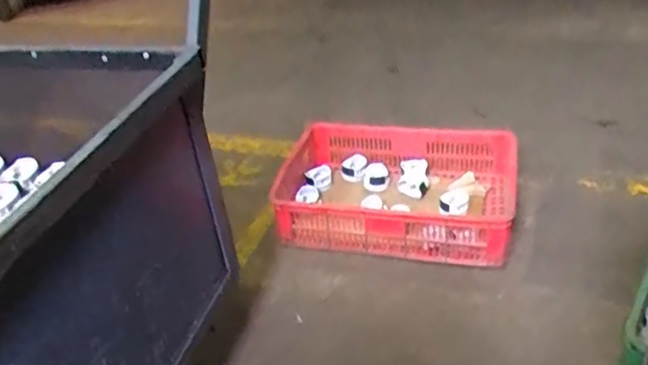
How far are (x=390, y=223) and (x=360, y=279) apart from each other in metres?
0.160

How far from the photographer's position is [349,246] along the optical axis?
5.227ft

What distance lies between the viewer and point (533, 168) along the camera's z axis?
168.7 centimetres

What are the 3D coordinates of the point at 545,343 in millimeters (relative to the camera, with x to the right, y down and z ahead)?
(456, 331, 1267)

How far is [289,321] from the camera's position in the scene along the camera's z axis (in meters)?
1.382

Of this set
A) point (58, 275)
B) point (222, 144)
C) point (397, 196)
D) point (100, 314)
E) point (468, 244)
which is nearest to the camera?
point (58, 275)

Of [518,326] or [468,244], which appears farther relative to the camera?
[468,244]

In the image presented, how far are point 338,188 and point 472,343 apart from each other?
69.7 cm

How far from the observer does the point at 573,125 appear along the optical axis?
2.029 metres

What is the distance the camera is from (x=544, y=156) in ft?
6.327

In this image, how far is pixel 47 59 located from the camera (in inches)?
42.55

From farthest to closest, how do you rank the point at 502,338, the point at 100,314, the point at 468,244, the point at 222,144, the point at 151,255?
the point at 222,144 > the point at 468,244 > the point at 502,338 > the point at 151,255 > the point at 100,314

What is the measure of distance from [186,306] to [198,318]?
0.039m

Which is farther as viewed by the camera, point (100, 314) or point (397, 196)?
point (397, 196)

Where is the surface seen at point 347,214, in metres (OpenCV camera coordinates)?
(0.059, 0.081, 1.566)

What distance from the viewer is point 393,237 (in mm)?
1561

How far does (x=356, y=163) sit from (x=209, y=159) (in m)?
0.775

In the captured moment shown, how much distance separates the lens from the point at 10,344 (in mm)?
687

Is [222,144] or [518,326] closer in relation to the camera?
[518,326]

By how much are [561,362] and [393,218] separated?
0.513 metres

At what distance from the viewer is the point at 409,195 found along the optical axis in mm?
1772

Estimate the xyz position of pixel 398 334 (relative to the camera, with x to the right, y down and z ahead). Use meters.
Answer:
(0.164, 0.334, 1.351)

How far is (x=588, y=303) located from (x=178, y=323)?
0.834m
